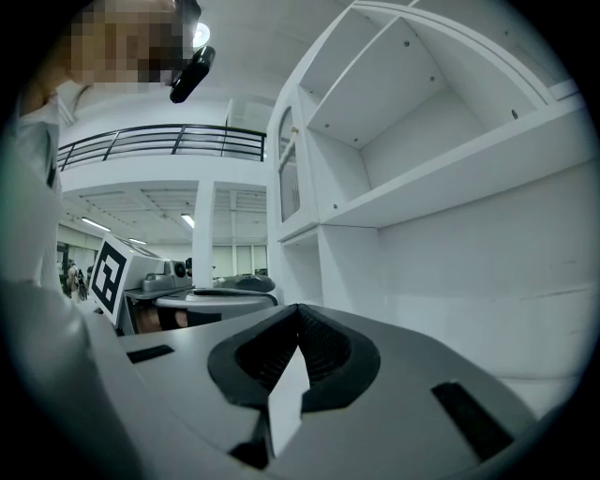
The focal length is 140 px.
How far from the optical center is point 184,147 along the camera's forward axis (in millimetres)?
1742

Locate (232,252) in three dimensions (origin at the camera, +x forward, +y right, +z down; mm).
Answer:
(4495, -2309, 492)

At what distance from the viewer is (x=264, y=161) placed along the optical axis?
2.119 m

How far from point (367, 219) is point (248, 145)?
2.772 meters

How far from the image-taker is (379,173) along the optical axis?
42.1cm

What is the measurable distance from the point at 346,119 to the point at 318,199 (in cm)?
28.3

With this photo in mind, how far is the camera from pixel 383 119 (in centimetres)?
33.0

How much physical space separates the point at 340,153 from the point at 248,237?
4372 mm

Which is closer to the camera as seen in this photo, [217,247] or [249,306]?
[249,306]

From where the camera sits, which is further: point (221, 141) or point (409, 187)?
point (221, 141)

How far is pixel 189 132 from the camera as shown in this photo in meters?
1.783

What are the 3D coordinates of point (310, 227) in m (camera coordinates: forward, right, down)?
(0.359, 0.026, -0.027)

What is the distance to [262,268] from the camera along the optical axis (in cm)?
486.1

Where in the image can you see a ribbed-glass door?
(288, 177)

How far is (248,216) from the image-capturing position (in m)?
3.439

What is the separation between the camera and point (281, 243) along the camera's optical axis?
0.572 metres

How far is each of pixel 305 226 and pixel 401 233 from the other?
28.1 centimetres

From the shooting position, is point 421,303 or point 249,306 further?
point 421,303
